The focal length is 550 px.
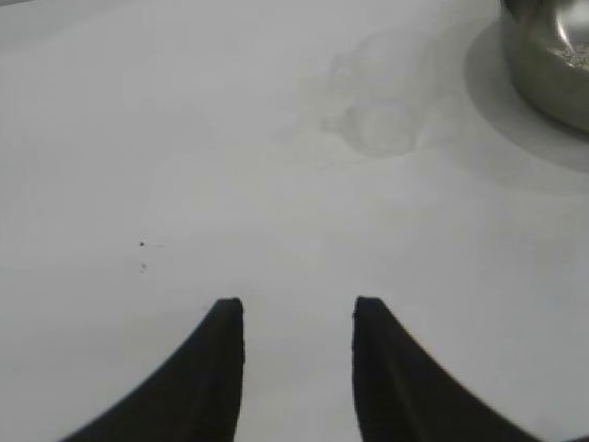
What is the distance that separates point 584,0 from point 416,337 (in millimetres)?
286

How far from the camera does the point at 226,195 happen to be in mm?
353

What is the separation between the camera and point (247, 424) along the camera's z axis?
27.4 cm

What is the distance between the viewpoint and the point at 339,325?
0.300 metres

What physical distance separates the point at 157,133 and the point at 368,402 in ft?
1.047

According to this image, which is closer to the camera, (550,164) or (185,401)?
(185,401)

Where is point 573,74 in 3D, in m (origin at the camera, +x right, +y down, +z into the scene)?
(0.154, -0.081, 0.302)

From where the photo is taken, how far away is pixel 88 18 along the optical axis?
0.465 metres

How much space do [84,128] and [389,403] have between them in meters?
0.362

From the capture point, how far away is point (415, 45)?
423 mm

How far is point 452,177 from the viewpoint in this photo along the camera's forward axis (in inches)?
13.82

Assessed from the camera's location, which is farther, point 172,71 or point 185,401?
point 172,71

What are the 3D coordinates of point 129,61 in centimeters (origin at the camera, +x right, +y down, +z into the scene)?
(-13.0, -12.5, 43.1)

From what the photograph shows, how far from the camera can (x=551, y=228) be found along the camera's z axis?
0.326 meters

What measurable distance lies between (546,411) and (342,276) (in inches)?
4.82

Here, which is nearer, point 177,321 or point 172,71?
point 177,321

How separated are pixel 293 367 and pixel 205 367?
0.675 ft

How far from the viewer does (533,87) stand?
0.343 meters

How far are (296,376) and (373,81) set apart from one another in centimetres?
22.6

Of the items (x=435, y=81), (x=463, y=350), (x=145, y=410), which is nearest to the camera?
(x=145, y=410)

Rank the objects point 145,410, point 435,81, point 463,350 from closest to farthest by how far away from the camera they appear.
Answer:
point 145,410 < point 463,350 < point 435,81

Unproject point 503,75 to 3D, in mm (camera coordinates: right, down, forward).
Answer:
(153, -106, 399)

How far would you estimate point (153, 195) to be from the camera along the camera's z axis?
1.169 feet
